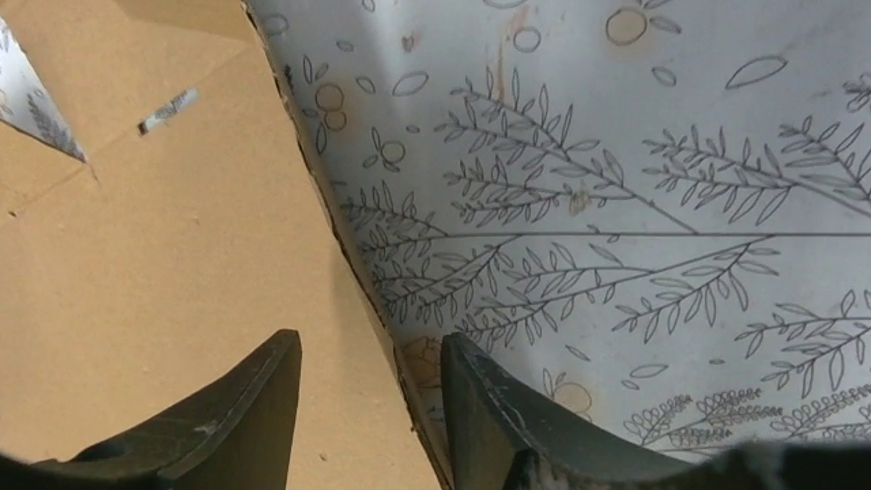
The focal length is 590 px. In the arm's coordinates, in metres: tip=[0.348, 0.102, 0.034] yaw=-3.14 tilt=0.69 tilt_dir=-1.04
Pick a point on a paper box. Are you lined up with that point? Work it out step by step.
Paper box: at (105, 274)
Spot straight below the gripper: (411, 304)
Gap right in the picture ≈ -0.123 m
Gap up in the picture ≈ -0.005 m, after correcting for the viewing angle (in raw pixels, the point is above the landing spot)
Picture right, in the arm's axes = (cos(yaw), sin(yaw)) = (cos(-3.14), sin(-3.14)) = (-1.000, -0.002)
Picture up, in the arm's axes = (-sin(yaw), cos(yaw)) = (0.002, -1.000)
Move = gap right × picture right + gap up × picture up = -0.123 × (-1.000, -0.002) + (-0.005) × (0.002, -1.000) = (0.123, 0.005) m
Target = tip + move = (0.348, 0.102) + (0.123, 0.005) = (0.471, 0.107) m
Length of the move = √(0.123² + 0.005²) = 0.123 m
Lined up (within 0.02 m)? 0.123 ≥ 0.02, so no
